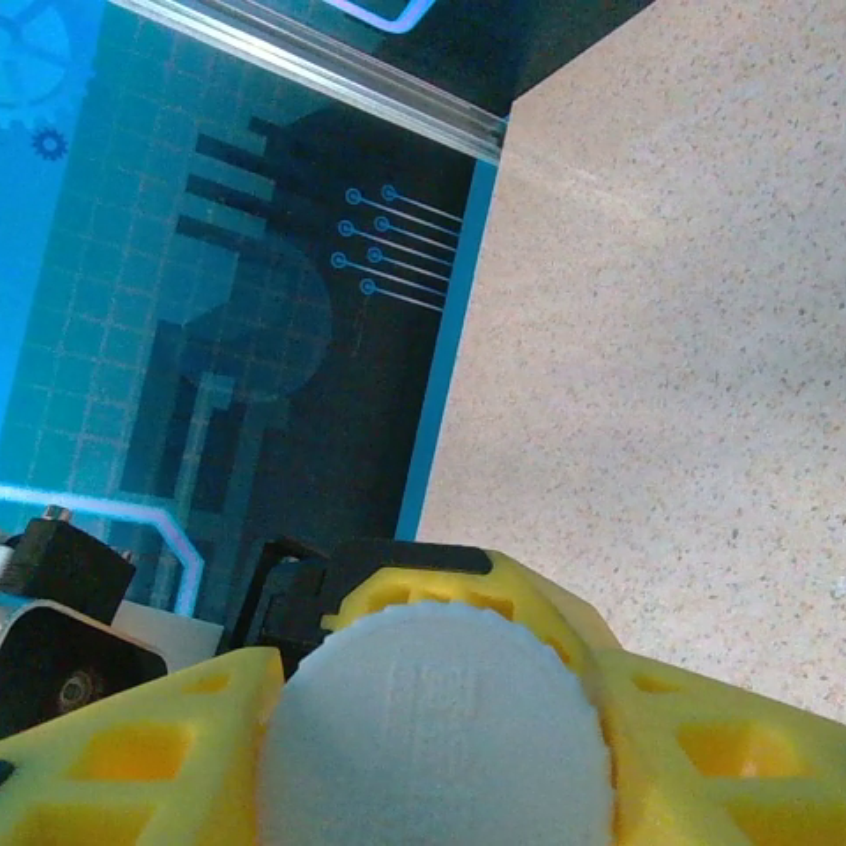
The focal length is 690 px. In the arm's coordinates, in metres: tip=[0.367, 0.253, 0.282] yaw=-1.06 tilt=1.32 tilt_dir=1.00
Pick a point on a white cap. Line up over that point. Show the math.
White cap: pixel (430, 727)
Going straight down, the gripper lands: right of the image
Error right in the image ≈ 0.017 m, ignoring height (the point only appears left of the landing spot because of the viewpoint)
Error up in the image ≈ -0.008 m
Image right, in the arm's axes = (cos(yaw), sin(yaw)) = (cos(-1.06), sin(-1.06)) = (0.489, -0.872)
Image up, in the arm's axes = (-sin(yaw), cos(yaw)) = (0.872, 0.489)
Move = error right * image right + error up * image up = 0.017 * (0.489, -0.872) + (-0.008) * (0.872, 0.489) = (0.001, -0.019) m
New position = tip + move = (0.367, 0.253) + (0.001, -0.019) = (0.368, 0.234) m
Length of the move = sqrt(0.001^2 + (-0.019)^2) = 0.019 m
Lined up before moving (within 0.02 m)? 0.019 < 0.02, so yes
